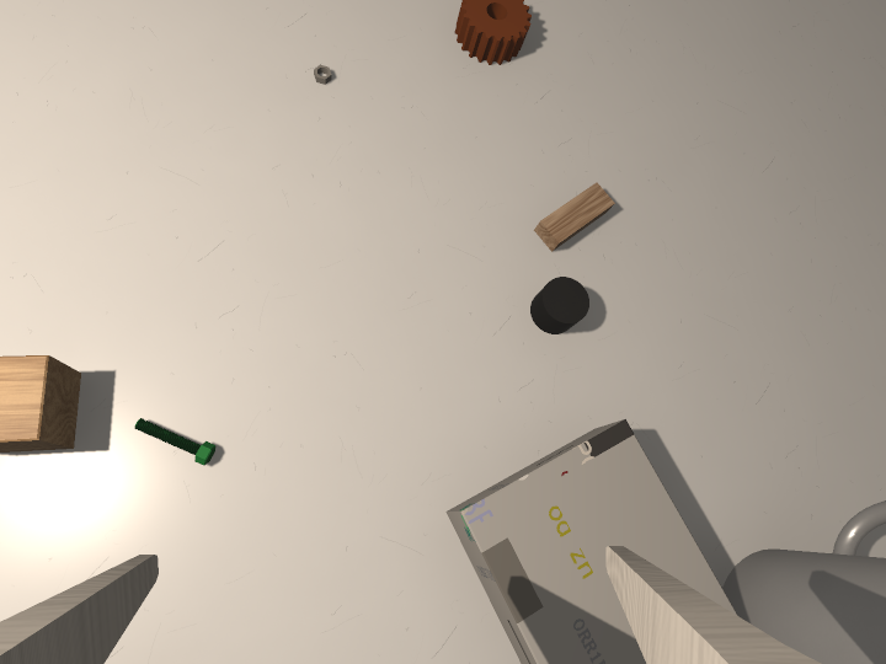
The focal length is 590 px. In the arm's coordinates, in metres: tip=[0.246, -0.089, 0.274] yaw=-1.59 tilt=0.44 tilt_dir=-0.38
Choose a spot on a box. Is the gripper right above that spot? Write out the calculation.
Box: pixel (564, 545)
Where the gripper would land: (353, 532)
Gap right in the image ~ 0.095 m
Gap up in the image ~ -0.007 m
Image right, in the arm's axes = (cos(yaw), sin(yaw)) = (cos(-1.59), sin(-1.59)) = (-0.019, -1.000)
Image up, in the arm's axes = (-sin(yaw), cos(yaw)) = (1.000, -0.019)
Move = gap right * image right + gap up * image up = 0.095 * (-0.019, -1.000) + (-0.007) * (1.000, -0.019) = (-0.009, -0.095) m
New position = tip + move = (0.246, -0.089) + (-0.009, -0.095) = (0.237, -0.184) m
Length of the move = sqrt((-0.009)**2 + (-0.095)**2) = 0.095 m
Lined up (within 0.02 m)? 0.095 >= 0.02, so no
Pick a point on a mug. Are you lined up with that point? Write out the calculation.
Mug: pixel (818, 596)
Where the gripper would land: (353, 532)
Gap right in the image ~ 0.202 m
Gap up in the image ~ -0.030 m
Image right, in the arm's axes = (cos(yaw), sin(yaw)) = (cos(-1.59), sin(-1.59)) = (-0.019, -1.000)
Image up, in the arm's axes = (-sin(yaw), cos(yaw)) = (1.000, -0.019)
Move = gap right * image right + gap up * image up = 0.202 * (-0.019, -1.000) + (-0.030) * (1.000, -0.019) = (-0.034, -0.201) m
New position = tip + move = (0.246, -0.089) + (-0.034, -0.201) = (0.212, -0.290) m
Length of the move = sqrt((-0.034)**2 + (-0.201)**2) = 0.204 m
Lined up (within 0.02 m)? 0.204 >= 0.02, so no
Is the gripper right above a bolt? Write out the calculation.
Bolt: pixel (179, 442)
Where the gripper would land: (353, 532)
Gap right in the image ~ -0.085 m
Gap up in the image ~ 0.044 m
Image right, in the arm's axes = (cos(yaw), sin(yaw)) = (cos(-1.59), sin(-1.59)) = (-0.019, -1.000)
Image up, in the arm's axes = (-sin(yaw), cos(yaw)) = (1.000, -0.019)
Move = gap right * image right + gap up * image up = -0.085 * (-0.019, -1.000) + 0.044 * (1.000, -0.019) = (0.046, 0.084) m
New position = tip + move = (0.246, -0.089) + (0.046, 0.084) = (0.292, -0.005) m
Length of the move = sqrt(0.046**2 + 0.084**2) = 0.096 m
Lined up (within 0.02 m)? 0.096 >= 0.02, so no
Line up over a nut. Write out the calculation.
Nut: pixel (323, 70)
Where the gripper would land: (353, 532)
Gap right in the image ~ -0.026 m
Gap up in the image ~ 0.274 m
Image right, in the arm's axes = (cos(yaw), sin(yaw)) = (cos(-1.59), sin(-1.59)) = (-0.019, -1.000)
Image up, in the arm's axes = (-sin(yaw), cos(yaw)) = (1.000, -0.019)
Move = gap right * image right + gap up * image up = -0.026 * (-0.019, -1.000) + 0.274 * (1.000, -0.019) = (0.274, 0.021) m
New position = tip + move = (0.246, -0.089) + (0.274, 0.021) = (0.520, -0.068) m
Length of the move = sqrt(0.274**2 + 0.021**2) = 0.275 m
Lined up before moving (within 0.02 m)? 0.275 >= 0.02, so no
